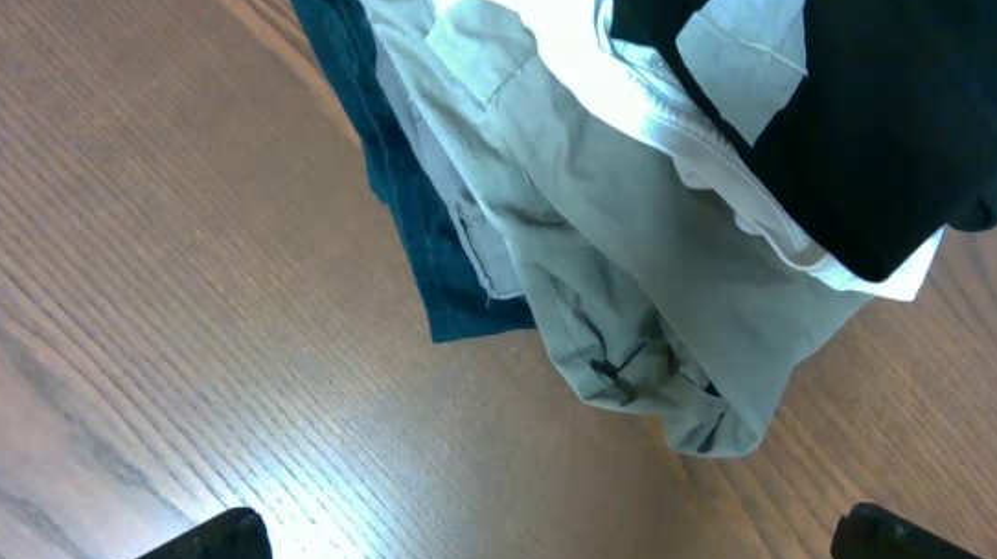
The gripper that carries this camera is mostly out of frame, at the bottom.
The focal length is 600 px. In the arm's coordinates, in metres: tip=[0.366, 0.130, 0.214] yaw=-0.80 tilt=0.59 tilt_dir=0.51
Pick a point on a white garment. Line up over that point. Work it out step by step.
White garment: at (613, 70)
Where the gripper would land: (479, 436)
Error right in the picture ≈ 0.043 m
Error up in the picture ≈ 0.148 m
Picture right, in the arm's axes = (cos(yaw), sin(yaw)) = (cos(-0.80), sin(-0.80)) = (0.697, -0.717)
Picture up, in the arm's axes = (-sin(yaw), cos(yaw)) = (0.717, 0.697)
Move = error right × picture right + error up × picture up = 0.043 × (0.697, -0.717) + 0.148 × (0.717, 0.697) = (0.136, 0.072) m
New position = tip + move = (0.366, 0.130) + (0.136, 0.072) = (0.502, 0.202) m
Length of the move = √(0.136² + 0.072²) = 0.154 m
Lined up before the move (within 0.02 m)? 0.154 ≥ 0.02, so no
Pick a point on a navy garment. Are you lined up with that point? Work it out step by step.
Navy garment: at (466, 315)
Where the gripper would land: (479, 436)
Error right in the picture ≈ -0.008 m
Error up in the picture ≈ 0.062 m
Picture right, in the arm's axes = (cos(yaw), sin(yaw)) = (cos(-0.80), sin(-0.80)) = (0.697, -0.717)
Picture up, in the arm's axes = (-sin(yaw), cos(yaw)) = (0.717, 0.697)
Move = error right × picture right + error up × picture up = -0.008 × (0.697, -0.717) + 0.062 × (0.717, 0.697) = (0.039, 0.049) m
New position = tip + move = (0.366, 0.130) + (0.039, 0.049) = (0.405, 0.179) m
Length of the move = √(0.039² + 0.049²) = 0.063 m
Lined up (within 0.02 m)? 0.063 ≥ 0.02, so no
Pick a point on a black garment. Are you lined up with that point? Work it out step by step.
Black garment: at (931, 103)
Where the gripper would land: (479, 436)
Error right in the picture ≈ 0.154 m
Error up in the picture ≈ 0.129 m
Picture right, in the arm's axes = (cos(yaw), sin(yaw)) = (cos(-0.80), sin(-0.80)) = (0.697, -0.717)
Picture up, in the arm's axes = (-sin(yaw), cos(yaw)) = (0.717, 0.697)
Move = error right × picture right + error up × picture up = 0.154 × (0.697, -0.717) + 0.129 × (0.717, 0.697) = (0.200, -0.021) m
New position = tip + move = (0.366, 0.130) + (0.200, -0.021) = (0.566, 0.109) m
Length of the move = √(0.200² + (-0.021)²) = 0.201 m
Lined up (within 0.02 m)? 0.201 ≥ 0.02, so no
